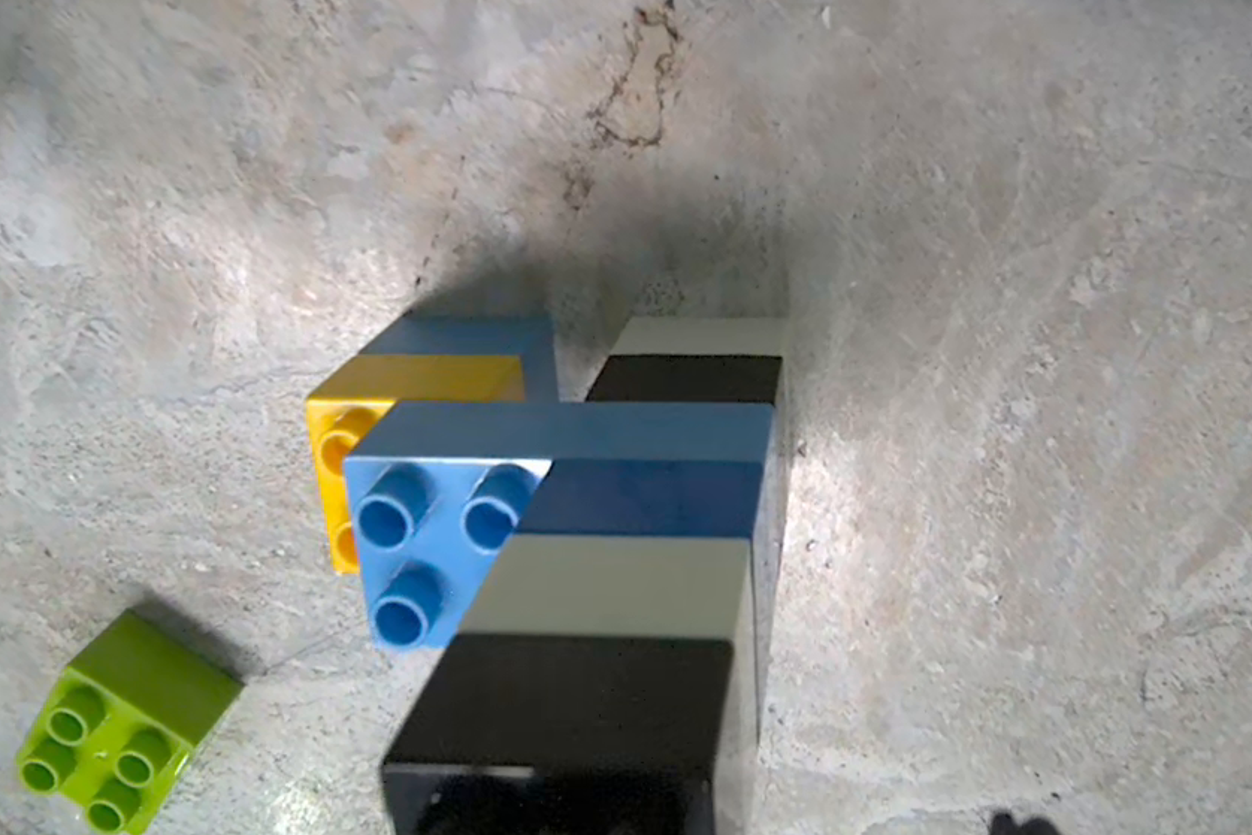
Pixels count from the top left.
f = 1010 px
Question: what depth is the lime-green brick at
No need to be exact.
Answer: Around 9 inches.

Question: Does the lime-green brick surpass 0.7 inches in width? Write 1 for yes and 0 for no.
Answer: 1

